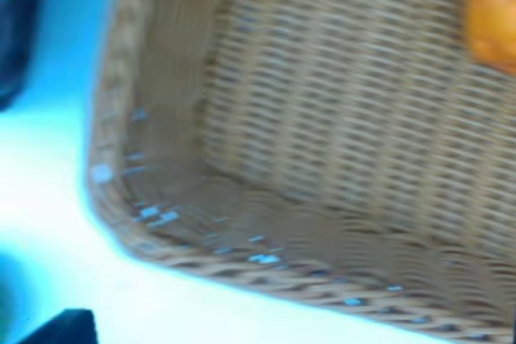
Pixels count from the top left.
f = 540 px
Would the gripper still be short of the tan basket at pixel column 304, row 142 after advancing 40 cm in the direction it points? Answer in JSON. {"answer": false}
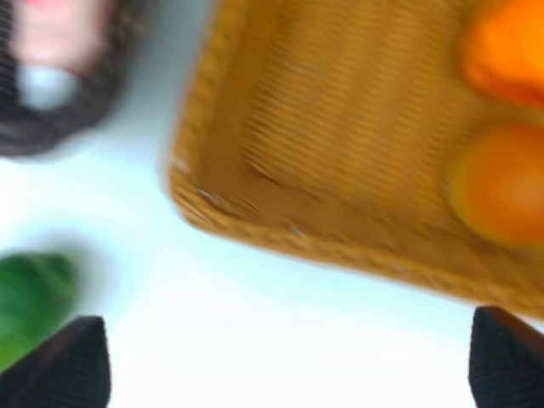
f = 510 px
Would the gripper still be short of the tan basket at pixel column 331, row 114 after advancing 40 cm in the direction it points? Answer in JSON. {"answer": false}
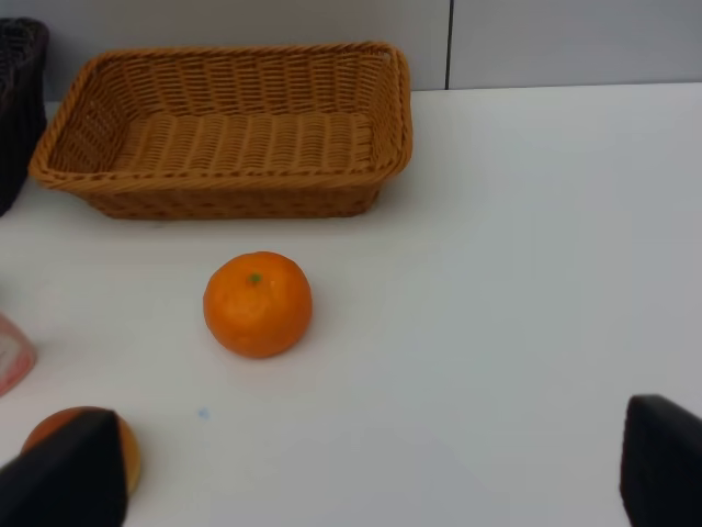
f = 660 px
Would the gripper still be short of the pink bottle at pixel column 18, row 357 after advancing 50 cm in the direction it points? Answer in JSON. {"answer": false}
